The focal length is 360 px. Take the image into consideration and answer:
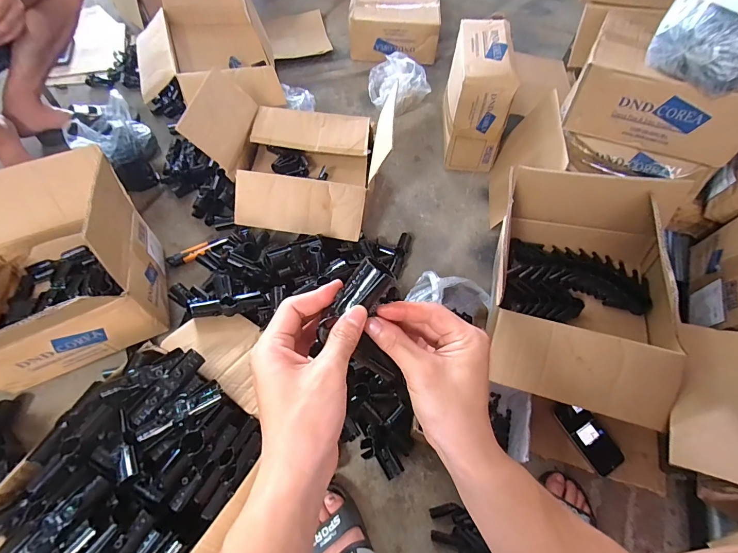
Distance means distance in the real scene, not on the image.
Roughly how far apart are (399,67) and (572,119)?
0.65 metres

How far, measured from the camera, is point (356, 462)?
689 millimetres

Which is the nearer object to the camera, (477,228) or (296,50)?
(477,228)

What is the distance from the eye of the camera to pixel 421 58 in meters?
1.41

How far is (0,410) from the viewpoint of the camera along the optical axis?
27.96 inches

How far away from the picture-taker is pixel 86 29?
151.7 cm

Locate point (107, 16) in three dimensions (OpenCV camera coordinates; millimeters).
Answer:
(-1080, -1075, 1531)

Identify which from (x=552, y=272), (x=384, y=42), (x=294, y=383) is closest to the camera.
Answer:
(x=294, y=383)

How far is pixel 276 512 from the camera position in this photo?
0.690 feet

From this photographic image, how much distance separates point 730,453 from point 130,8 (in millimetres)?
2295

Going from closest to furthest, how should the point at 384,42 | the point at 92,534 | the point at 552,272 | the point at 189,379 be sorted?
the point at 92,534 < the point at 189,379 < the point at 552,272 < the point at 384,42

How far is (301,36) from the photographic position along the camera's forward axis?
1444 millimetres

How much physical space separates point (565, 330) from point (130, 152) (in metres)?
1.21

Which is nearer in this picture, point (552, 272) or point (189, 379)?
point (189, 379)

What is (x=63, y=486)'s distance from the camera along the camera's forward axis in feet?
1.72

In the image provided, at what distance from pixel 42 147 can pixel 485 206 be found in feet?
4.43

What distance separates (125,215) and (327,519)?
717mm

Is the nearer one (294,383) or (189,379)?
(294,383)

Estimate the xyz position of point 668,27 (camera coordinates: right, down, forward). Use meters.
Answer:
(0.551, -0.458, 0.649)

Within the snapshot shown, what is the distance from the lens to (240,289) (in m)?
0.78

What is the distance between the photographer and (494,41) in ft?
3.21

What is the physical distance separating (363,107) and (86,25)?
123.6 centimetres

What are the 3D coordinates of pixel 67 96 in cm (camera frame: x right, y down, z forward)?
(-104.5, -62.6, 128.4)
